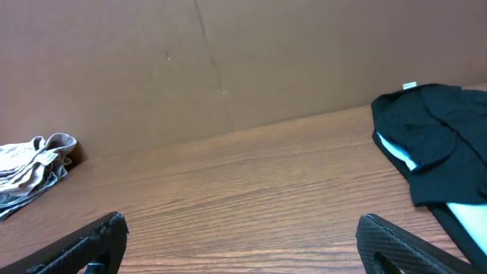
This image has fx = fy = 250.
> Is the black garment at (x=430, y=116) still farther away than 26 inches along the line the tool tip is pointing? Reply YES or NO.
NO
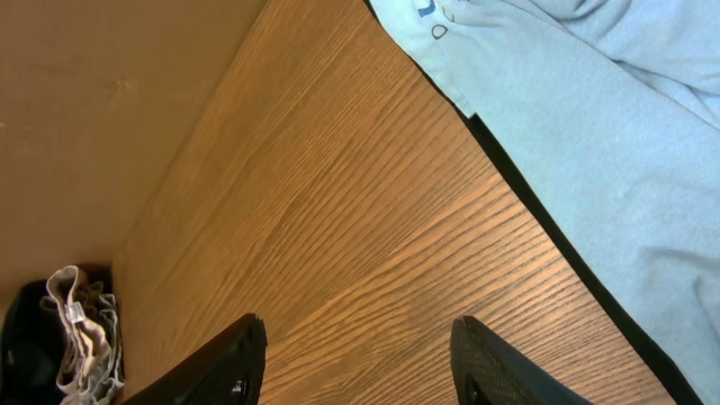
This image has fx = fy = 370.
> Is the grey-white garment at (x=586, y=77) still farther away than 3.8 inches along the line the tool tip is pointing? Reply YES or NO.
YES
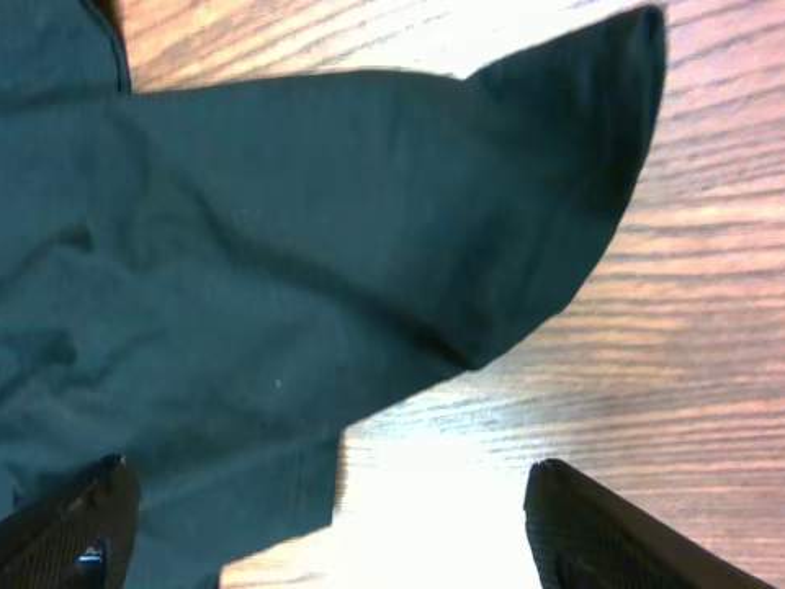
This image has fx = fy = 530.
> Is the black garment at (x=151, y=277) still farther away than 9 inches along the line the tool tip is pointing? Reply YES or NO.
NO
